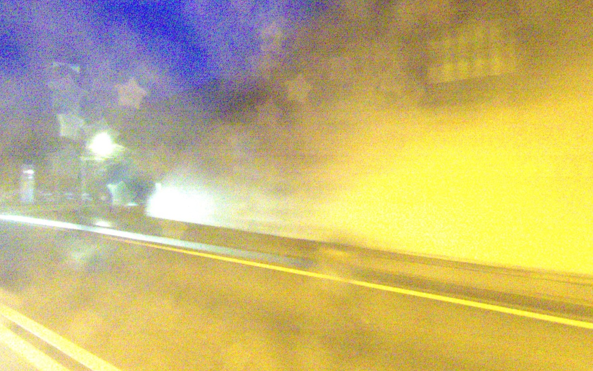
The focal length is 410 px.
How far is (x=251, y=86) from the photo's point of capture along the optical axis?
9.50m

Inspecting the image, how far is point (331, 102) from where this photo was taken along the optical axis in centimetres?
808

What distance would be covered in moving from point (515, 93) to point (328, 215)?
372cm

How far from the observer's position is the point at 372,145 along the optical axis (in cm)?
760

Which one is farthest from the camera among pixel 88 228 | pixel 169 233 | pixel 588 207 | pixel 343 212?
pixel 169 233

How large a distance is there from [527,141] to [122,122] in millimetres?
50933

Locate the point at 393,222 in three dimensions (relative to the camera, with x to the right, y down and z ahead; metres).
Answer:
(1.64, 0.60, 7.19)

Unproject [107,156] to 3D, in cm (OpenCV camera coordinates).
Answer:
(-2056, -306, 4380)

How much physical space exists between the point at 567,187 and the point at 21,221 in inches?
567

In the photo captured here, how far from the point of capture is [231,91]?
10.8 meters

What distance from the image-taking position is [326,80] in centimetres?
810

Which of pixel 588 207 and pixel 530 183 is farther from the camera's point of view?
pixel 530 183

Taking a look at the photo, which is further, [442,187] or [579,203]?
[442,187]

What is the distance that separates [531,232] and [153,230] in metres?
10.2

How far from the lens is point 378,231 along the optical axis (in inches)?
289

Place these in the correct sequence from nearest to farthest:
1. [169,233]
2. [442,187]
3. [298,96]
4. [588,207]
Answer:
[588,207] → [442,187] → [298,96] → [169,233]

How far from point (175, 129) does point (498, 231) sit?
4657cm

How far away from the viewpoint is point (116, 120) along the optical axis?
48.3 metres

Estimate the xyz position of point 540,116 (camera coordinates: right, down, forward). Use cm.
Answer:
(332, -92, 587)

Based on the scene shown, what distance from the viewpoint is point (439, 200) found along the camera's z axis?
6705 millimetres

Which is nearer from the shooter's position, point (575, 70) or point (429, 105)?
point (575, 70)

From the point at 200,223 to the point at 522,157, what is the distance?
25.2 feet

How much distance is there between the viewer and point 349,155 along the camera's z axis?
26.0 ft
